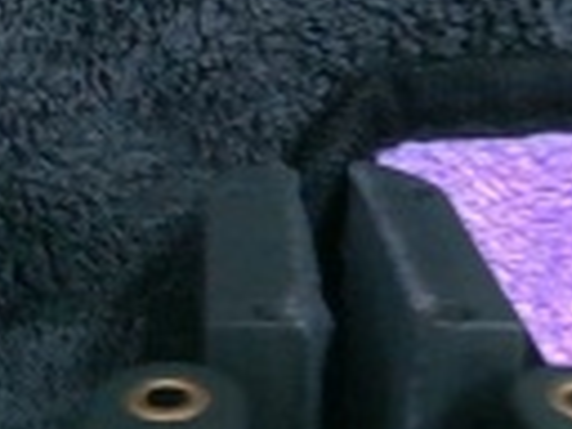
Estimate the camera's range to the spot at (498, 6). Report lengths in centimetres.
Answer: Roughly 11.5 cm
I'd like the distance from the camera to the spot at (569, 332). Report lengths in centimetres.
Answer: Roughly 10.8 cm
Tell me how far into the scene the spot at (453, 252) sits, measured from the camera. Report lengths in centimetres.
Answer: Roughly 8.6 cm
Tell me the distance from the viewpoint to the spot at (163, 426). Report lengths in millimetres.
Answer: Roughly 68 mm
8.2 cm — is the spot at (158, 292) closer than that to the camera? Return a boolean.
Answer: False
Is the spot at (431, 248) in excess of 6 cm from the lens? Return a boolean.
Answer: True
